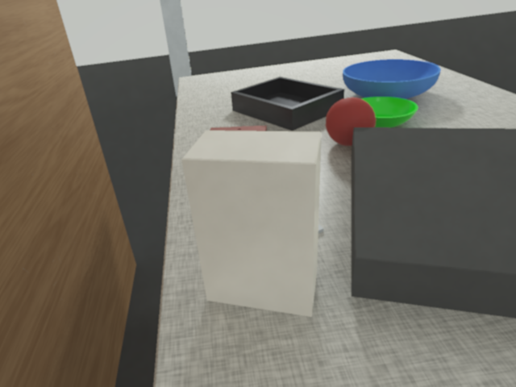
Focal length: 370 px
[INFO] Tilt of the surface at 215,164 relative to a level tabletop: 89°
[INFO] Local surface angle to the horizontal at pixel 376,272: 90°
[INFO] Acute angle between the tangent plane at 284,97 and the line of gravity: 89°
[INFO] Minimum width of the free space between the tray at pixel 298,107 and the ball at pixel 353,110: 6 cm
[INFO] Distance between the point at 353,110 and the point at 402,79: 31 cm
